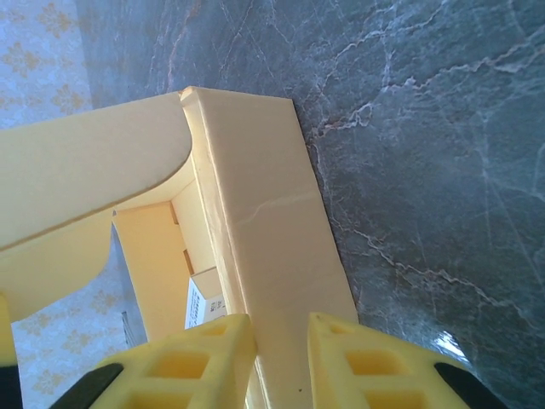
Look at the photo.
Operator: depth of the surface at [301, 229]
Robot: 110 millimeters.
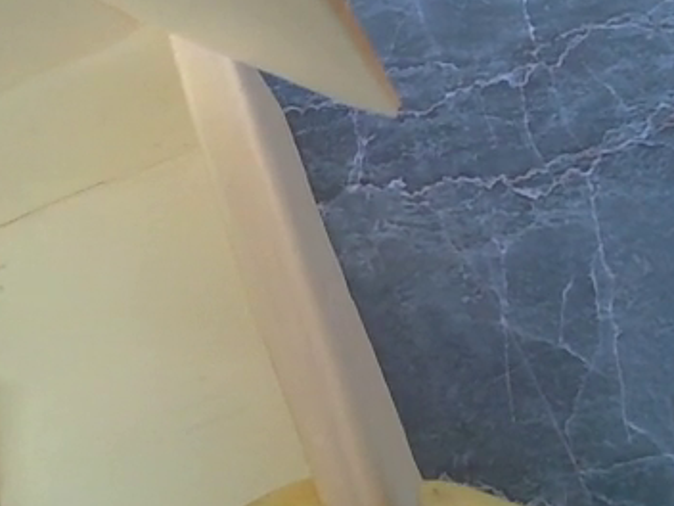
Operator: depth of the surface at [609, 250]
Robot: 119 millimeters.
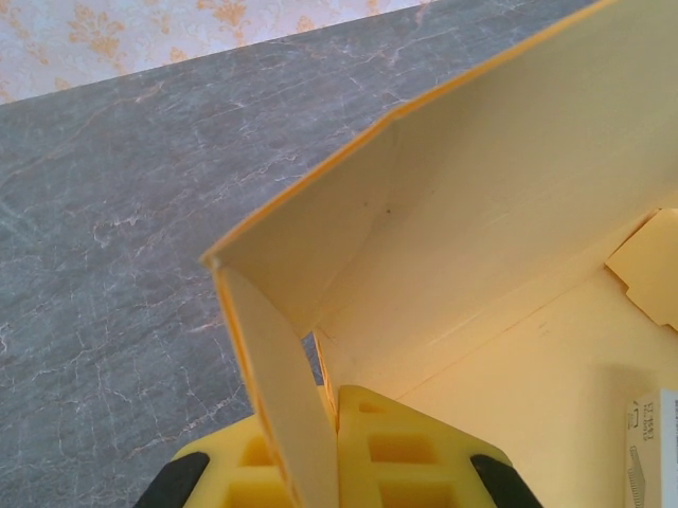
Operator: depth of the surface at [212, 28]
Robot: 430 millimeters.
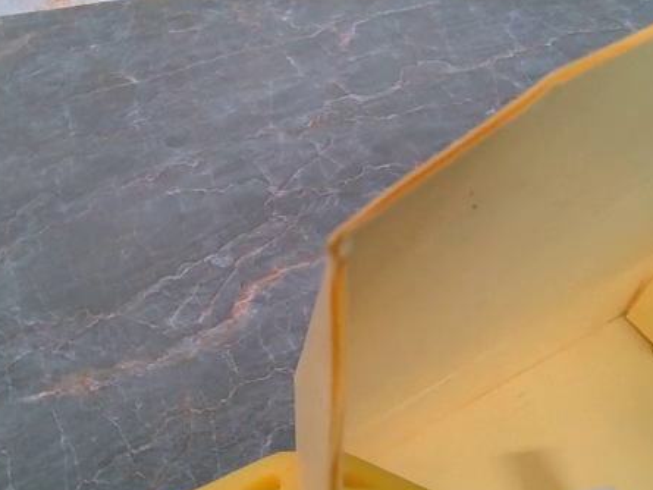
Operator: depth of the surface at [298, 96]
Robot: 338 millimeters.
